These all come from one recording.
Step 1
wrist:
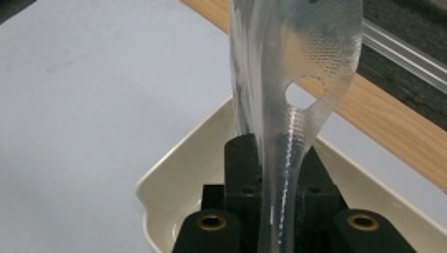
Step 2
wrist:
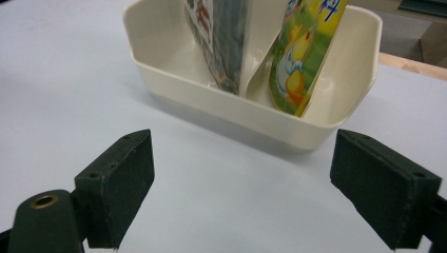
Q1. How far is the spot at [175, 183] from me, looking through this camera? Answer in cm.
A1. 20.6 centimetres

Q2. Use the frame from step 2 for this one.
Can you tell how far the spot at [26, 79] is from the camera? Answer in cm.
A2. 28.8 centimetres

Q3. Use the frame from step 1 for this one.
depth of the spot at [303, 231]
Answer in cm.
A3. 8.0 centimetres

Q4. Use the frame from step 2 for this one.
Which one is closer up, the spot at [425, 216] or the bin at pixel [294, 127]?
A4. the spot at [425, 216]

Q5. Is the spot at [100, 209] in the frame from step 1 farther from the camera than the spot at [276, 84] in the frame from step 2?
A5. yes

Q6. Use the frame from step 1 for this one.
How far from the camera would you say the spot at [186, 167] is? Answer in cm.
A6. 30.0 centimetres

